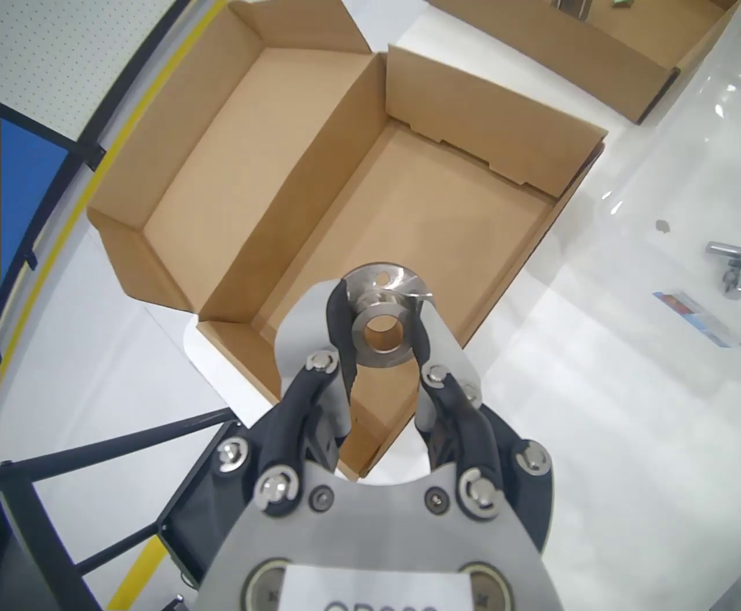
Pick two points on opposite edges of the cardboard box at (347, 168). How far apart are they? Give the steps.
Actual size ≈ 31.6 cm
Edge pixels: (220, 350), (424, 58)
Size in the image = √((424 − 220)² + (350 − 58)²) = 356 px
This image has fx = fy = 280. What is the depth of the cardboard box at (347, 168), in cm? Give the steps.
Depth = focal length × actual size / size in the image = 280 × 31.6 / 356 = 24.9 cm
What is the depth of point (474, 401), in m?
0.085
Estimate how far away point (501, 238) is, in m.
0.263
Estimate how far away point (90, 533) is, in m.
1.134
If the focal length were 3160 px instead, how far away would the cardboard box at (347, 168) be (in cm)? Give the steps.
Depth = focal length × actual size / size in the image = 3160 × 31.6 / 356 = 280.5 cm
